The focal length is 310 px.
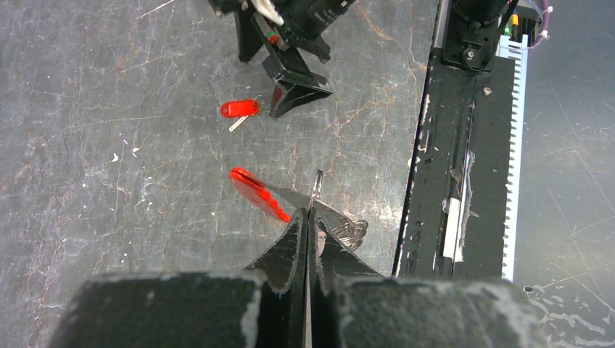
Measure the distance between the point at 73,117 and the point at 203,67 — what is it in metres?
0.17

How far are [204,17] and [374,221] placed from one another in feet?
1.20

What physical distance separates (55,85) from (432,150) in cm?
49.0

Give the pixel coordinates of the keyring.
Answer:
(257,193)

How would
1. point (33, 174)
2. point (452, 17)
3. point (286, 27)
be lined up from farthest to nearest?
point (452, 17), point (33, 174), point (286, 27)

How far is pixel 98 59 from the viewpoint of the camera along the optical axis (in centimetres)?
41.6

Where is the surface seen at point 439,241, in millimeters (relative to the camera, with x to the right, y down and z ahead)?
(145, 75, 355)

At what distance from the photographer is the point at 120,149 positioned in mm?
379

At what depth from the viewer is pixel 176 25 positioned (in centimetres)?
43.5

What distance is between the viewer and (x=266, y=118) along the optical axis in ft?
1.30

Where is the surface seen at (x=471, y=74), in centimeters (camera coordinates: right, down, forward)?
(21.5, -13.6, 42.1)

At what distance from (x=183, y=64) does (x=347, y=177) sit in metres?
0.27

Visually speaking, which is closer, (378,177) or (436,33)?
(378,177)

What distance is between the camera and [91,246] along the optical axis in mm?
345

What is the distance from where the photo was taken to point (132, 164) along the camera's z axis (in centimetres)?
37.3

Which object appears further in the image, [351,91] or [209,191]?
[351,91]

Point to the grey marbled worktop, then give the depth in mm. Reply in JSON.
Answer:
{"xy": [108, 87], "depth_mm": 404}

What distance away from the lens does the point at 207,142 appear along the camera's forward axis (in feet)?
1.26

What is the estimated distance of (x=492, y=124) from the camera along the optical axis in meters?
0.40
